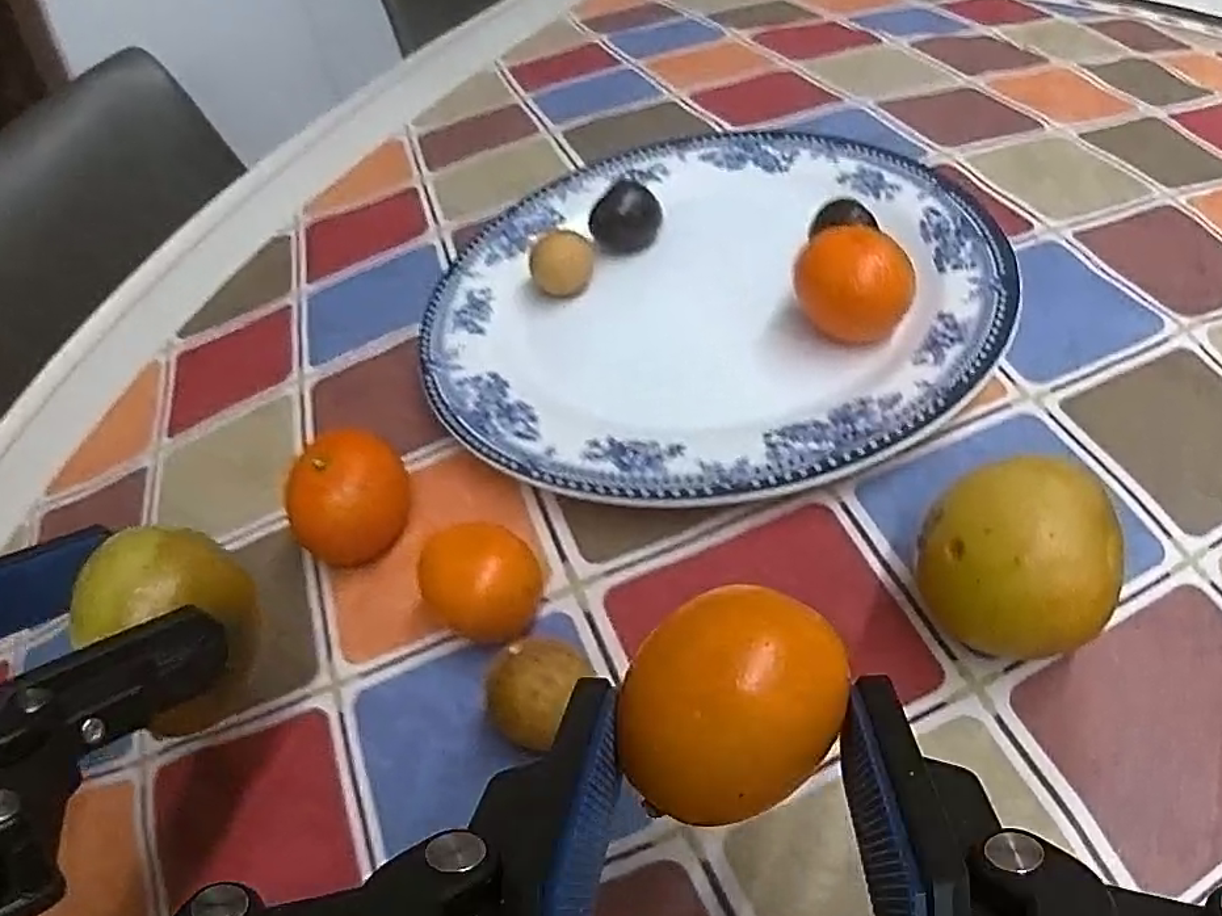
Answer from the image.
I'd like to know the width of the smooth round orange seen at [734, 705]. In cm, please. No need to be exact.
4 centimeters
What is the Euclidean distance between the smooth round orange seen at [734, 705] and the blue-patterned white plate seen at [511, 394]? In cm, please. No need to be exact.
18 centimeters
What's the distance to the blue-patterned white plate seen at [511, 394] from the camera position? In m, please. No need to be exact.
0.26 meters
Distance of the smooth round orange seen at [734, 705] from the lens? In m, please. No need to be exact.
0.11 meters
